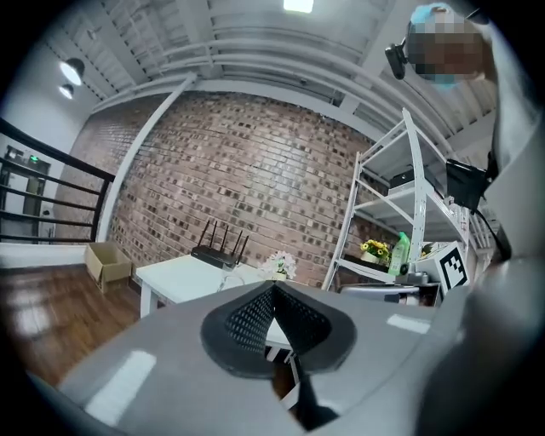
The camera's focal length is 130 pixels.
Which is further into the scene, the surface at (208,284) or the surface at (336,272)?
the surface at (336,272)
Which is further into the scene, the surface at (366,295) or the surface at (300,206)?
the surface at (300,206)
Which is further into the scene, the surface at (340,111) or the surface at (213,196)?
the surface at (340,111)
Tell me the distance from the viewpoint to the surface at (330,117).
110.0 cm
